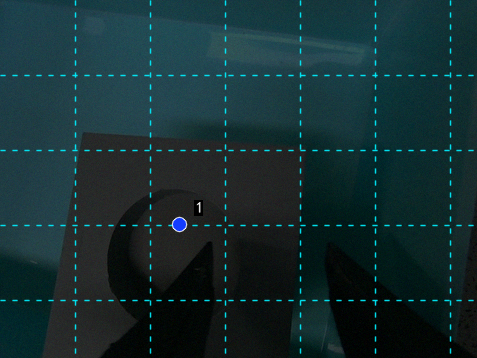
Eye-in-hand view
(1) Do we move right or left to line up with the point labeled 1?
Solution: Left.
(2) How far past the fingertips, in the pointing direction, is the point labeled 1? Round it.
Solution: 2 cm.
